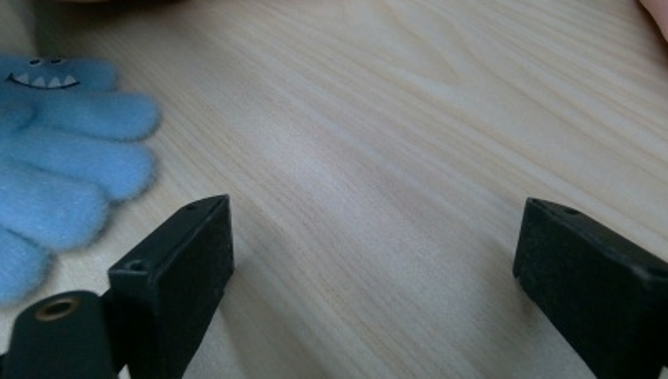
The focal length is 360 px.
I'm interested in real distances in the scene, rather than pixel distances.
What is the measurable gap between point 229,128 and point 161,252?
0.073 meters

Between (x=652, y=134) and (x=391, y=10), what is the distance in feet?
0.366

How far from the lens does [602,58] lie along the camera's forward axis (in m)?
0.144

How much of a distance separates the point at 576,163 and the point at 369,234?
2.99 inches

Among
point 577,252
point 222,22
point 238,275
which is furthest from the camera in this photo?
point 222,22

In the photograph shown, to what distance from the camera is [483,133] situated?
12.6 cm

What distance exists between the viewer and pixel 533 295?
0.291ft

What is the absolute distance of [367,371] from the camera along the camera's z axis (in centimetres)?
9.0

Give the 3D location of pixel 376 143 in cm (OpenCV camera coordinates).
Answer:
(1.5, -1.6, 12.4)

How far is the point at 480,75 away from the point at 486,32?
2.7 centimetres

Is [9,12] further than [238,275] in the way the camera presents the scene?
Yes

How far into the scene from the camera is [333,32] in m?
0.152

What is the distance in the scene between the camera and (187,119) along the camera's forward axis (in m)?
0.130

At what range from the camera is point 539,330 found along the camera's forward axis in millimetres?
95

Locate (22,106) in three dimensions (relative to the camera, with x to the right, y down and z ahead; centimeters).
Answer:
(-10.6, -2.8, 12.2)

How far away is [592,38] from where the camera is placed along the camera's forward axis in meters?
0.150

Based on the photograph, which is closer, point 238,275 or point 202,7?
point 238,275

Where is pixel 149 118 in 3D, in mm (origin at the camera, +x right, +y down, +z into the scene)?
(-65, -25, 126)

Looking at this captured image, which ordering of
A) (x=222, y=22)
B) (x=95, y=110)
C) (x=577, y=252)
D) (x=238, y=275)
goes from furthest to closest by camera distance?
(x=222, y=22) → (x=95, y=110) → (x=238, y=275) → (x=577, y=252)

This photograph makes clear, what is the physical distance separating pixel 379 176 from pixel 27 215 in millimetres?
105

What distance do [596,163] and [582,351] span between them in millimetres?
81

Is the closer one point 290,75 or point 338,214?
point 338,214

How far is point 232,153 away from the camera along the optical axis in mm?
123
